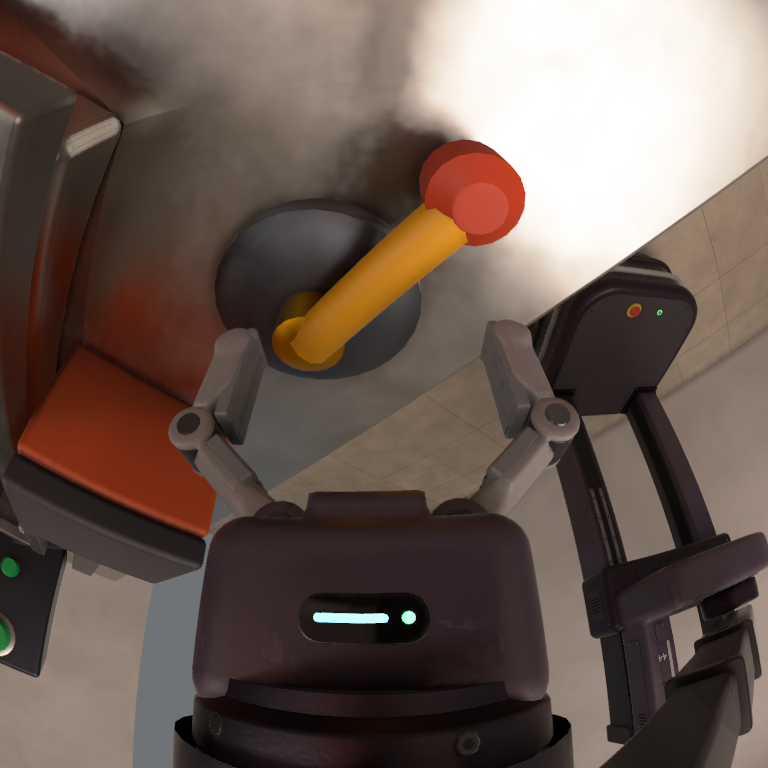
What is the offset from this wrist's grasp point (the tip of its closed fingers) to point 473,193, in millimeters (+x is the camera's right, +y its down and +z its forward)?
(28, -37, -27)

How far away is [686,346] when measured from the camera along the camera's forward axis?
1.33 metres

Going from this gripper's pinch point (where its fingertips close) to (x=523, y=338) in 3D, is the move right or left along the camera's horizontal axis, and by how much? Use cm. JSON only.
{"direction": "right", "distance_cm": 4.4}

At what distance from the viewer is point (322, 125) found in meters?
0.11

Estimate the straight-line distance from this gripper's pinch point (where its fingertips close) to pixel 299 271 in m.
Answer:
0.04

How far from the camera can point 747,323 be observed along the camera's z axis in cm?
121.0

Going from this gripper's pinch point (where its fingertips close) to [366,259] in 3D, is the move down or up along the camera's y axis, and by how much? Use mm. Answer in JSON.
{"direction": "up", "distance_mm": 25}

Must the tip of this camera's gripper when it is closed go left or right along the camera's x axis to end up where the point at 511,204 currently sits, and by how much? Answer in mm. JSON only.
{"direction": "right", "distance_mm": 39}

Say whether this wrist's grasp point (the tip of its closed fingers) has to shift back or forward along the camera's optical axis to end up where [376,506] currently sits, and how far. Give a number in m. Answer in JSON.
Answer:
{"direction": "back", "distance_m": 0.054}

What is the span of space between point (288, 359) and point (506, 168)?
0.330 ft

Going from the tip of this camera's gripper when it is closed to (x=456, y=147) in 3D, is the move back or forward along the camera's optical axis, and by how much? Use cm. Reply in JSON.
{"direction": "back", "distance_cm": 2.4}

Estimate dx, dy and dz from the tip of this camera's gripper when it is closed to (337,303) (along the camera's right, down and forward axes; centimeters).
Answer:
(-1.1, -1.2, 0.3)

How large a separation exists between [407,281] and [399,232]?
0.050ft

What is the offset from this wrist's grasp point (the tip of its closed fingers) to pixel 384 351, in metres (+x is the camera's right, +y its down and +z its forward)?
(0.004, -0.001, 0.052)

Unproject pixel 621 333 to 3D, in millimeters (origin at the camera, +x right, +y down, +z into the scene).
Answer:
(676, -144, 944)

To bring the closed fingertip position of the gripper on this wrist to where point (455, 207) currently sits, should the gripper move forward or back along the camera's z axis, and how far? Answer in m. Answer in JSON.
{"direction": "back", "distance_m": 0.024}

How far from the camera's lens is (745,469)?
1.10m

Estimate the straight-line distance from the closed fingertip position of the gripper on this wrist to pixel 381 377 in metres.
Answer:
0.09

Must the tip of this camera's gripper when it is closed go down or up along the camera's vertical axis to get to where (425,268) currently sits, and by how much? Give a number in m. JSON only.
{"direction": "up", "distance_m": 0.021}

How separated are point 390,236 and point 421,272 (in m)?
0.01
